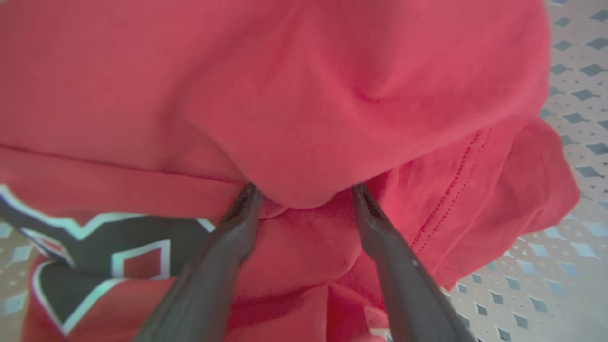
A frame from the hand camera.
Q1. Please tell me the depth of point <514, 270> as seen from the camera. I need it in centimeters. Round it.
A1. Its depth is about 13 centimeters.

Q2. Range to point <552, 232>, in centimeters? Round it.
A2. The depth is 12 centimeters.

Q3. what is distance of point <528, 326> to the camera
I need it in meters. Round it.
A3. The camera is 0.12 meters from point <528, 326>.

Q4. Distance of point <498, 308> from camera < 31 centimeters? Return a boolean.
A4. True

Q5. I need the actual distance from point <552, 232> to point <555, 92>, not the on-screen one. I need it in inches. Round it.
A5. Looks like 3 inches.

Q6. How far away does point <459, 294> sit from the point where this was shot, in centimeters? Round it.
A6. It's roughly 13 centimeters from the lens.

